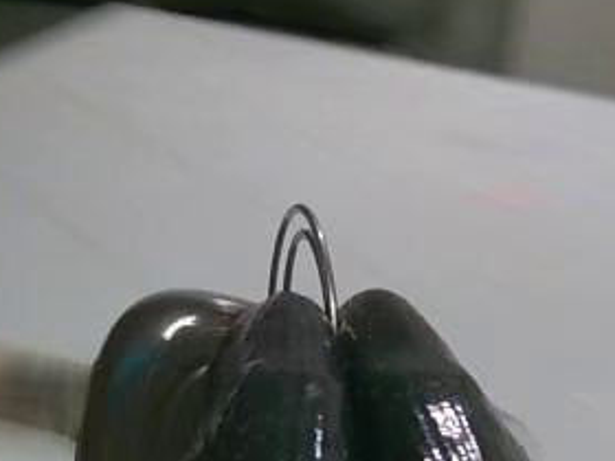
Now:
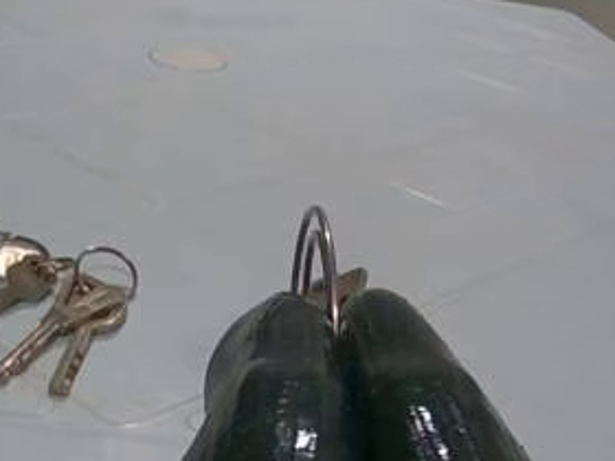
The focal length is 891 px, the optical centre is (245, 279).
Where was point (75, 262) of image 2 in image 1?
hidden
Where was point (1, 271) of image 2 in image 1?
hidden
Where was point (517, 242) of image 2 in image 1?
out of view
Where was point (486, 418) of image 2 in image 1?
on the gripper
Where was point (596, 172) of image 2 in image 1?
out of view
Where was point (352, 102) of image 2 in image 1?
out of view
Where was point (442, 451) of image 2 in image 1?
on the gripper
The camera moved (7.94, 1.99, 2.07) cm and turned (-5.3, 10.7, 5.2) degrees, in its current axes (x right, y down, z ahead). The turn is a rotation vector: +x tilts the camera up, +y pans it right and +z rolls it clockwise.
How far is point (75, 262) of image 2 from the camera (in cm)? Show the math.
Same point in image 1: hidden, so can't triangulate
Estimated depth ≈ 30.4 cm
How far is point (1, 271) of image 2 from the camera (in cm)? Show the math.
Same point in image 1: hidden, so can't triangulate
Estimated depth ≈ 29.4 cm
